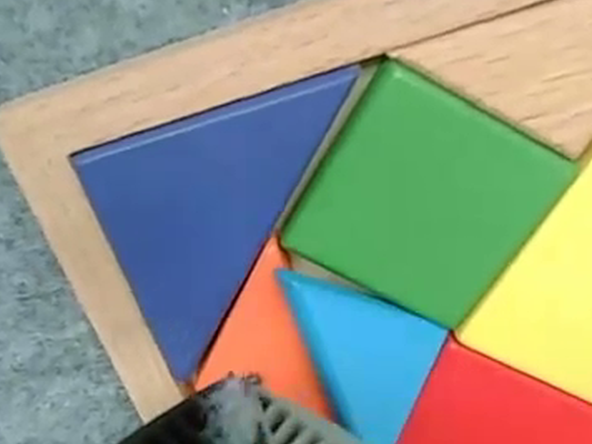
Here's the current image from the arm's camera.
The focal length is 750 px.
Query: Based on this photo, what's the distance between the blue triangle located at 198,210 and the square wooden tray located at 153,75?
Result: 0.9 inches.
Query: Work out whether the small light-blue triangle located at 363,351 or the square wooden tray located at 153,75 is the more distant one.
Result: The small light-blue triangle.
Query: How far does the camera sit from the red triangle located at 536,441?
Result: 5.8 inches.
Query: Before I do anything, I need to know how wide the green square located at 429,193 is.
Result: 1.4 inches.
